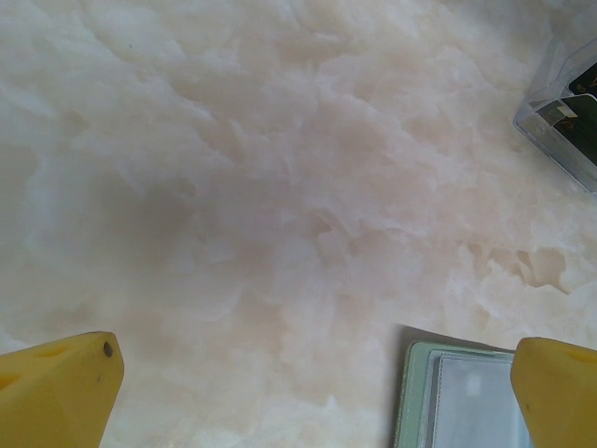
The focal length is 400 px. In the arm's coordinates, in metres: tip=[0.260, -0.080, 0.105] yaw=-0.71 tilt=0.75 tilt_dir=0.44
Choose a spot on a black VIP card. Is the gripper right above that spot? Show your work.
Black VIP card: pixel (579, 117)
Where the gripper would land: (243, 327)
Offset right in the picture ≈ 0.196 m
Offset up in the picture ≈ 0.121 m
Picture right, in the arm's axes = (cos(yaw), sin(yaw)) = (cos(-0.71), sin(-0.71)) = (0.758, -0.652)
Picture up, in the arm's axes = (-sin(yaw), cos(yaw)) = (0.652, 0.758)
Move = offset right × picture right + offset up × picture up = 0.196 × (0.758, -0.652) + 0.121 × (0.652, 0.758) = (0.227, -0.036) m
Goal = tip + move = (0.260, -0.080) + (0.227, -0.036) = (0.487, -0.116) m
Distance to move = √(0.227² + (-0.036)²) = 0.230 m
Lined up (within 0.02 m)? 0.230 ≥ 0.02, so no
